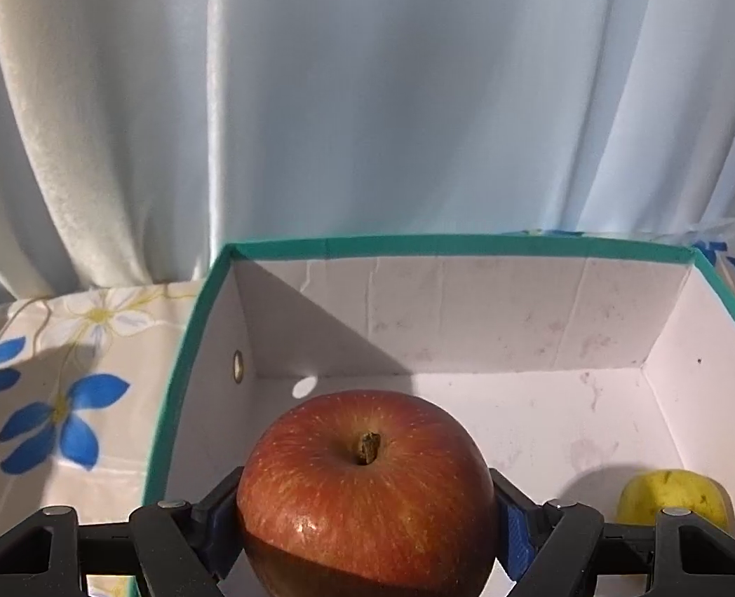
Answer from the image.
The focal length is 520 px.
the surface at (673, 359) camera distance ... 306 mm
the surface at (120, 207) camera distance ... 357 mm
the teal box @ (502, 250) camera distance ... 283 mm
the red apple @ (365, 506) camera distance ... 95 mm
the surface at (466, 296) camera distance ... 303 mm
the surface at (440, 403) camera distance ... 323 mm
the surface at (77, 141) distance from viewpoint ... 311 mm
